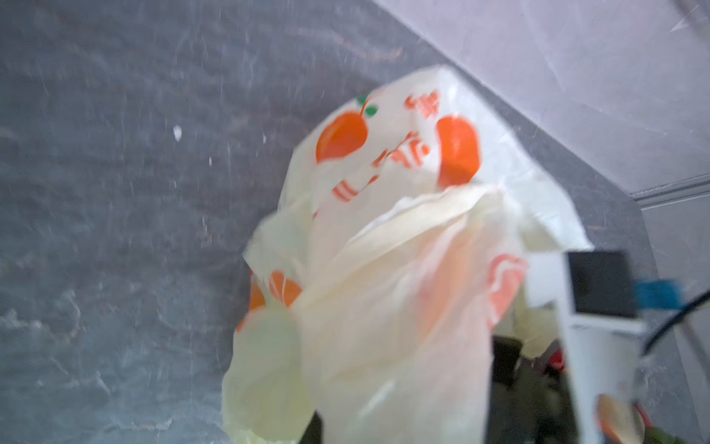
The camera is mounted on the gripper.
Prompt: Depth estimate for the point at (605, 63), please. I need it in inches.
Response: 16.8 in

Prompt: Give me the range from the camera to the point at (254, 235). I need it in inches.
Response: 8.6 in

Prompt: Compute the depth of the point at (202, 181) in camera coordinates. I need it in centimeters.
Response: 21.4 cm

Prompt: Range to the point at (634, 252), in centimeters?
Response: 55.4 cm

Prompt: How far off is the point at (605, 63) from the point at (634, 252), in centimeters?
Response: 39.8 cm

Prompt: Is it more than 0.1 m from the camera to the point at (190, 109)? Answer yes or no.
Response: yes

